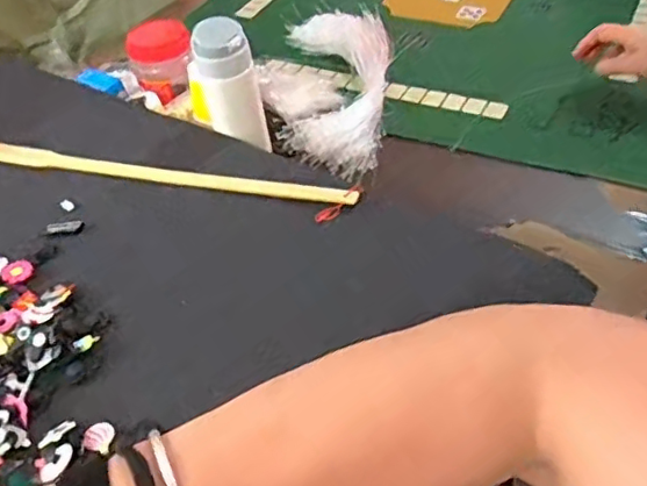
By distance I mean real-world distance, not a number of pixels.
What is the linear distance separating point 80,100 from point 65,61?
0.289m

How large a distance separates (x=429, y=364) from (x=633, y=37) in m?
0.794

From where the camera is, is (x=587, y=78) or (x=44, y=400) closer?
(x=44, y=400)

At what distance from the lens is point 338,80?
1.032 m

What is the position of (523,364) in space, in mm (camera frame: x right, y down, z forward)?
(77, 47, 256)

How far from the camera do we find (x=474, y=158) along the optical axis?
90.0cm

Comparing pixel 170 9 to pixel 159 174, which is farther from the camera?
pixel 170 9

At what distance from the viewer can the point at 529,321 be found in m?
0.275

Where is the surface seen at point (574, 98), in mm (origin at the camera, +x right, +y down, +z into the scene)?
(350, -202, 923)

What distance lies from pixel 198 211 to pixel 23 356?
21.7 centimetres

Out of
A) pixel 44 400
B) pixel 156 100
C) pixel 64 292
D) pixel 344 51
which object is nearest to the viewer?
pixel 44 400

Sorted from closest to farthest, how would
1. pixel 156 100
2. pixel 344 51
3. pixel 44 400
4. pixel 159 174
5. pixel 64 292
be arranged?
pixel 44 400, pixel 64 292, pixel 159 174, pixel 156 100, pixel 344 51

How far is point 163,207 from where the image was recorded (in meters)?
0.675

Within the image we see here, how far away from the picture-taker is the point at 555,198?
81.7 centimetres

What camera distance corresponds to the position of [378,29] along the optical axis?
1.109m

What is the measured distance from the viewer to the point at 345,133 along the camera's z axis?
0.893 meters

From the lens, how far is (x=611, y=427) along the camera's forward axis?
0.236 meters

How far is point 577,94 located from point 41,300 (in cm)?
74.2

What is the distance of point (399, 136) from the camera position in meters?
0.912

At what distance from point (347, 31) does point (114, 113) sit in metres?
0.451

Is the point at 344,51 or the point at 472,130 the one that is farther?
the point at 344,51

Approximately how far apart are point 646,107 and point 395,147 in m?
0.347

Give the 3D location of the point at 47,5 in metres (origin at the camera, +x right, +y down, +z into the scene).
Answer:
(-0.515, -0.443, 1.215)
